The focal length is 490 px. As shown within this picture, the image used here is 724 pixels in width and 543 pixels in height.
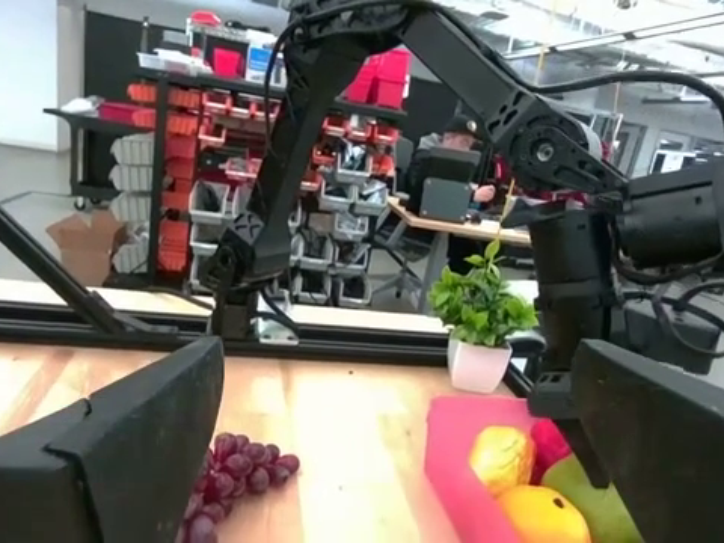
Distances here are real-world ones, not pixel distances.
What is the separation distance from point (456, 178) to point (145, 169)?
159.1cm

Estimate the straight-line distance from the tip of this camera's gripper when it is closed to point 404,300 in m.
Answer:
2.927

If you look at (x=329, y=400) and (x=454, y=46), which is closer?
(x=454, y=46)

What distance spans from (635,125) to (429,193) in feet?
11.775

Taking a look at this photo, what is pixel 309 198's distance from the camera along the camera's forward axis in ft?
7.473

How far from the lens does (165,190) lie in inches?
98.95

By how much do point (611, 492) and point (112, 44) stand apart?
15.390 ft

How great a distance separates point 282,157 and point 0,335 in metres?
0.375

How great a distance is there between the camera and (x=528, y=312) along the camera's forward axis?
0.564m

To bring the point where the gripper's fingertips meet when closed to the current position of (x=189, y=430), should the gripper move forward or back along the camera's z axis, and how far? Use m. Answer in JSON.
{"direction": "back", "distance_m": 0.022}

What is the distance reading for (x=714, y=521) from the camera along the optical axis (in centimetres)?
7.0

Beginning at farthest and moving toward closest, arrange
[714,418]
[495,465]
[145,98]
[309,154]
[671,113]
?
1. [671,113]
2. [145,98]
3. [309,154]
4. [495,465]
5. [714,418]

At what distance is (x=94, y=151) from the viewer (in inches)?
123.63

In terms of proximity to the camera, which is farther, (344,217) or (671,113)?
(671,113)

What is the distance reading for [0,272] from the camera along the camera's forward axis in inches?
99.82

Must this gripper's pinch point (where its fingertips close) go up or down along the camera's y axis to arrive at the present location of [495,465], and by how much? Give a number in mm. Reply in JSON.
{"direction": "down", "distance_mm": 145}

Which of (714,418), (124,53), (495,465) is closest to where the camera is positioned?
(714,418)

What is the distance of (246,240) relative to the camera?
0.547 meters

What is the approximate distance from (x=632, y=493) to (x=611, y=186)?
30.8 cm

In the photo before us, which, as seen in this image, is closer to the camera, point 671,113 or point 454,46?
point 454,46

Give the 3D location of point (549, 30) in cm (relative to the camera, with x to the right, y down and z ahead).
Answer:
(184.0, -236.1, 481.0)

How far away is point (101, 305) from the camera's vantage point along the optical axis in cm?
55.3

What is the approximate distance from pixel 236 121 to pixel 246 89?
0.147 metres

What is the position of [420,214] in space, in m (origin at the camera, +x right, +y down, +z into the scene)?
(0.268, -0.262, 2.278)

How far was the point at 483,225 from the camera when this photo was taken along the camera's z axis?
2.341 meters

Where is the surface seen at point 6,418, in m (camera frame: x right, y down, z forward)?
(-0.317, 0.131, 0.422)

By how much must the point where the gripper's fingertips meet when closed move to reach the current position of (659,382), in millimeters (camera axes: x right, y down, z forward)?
(42, -1, -28)
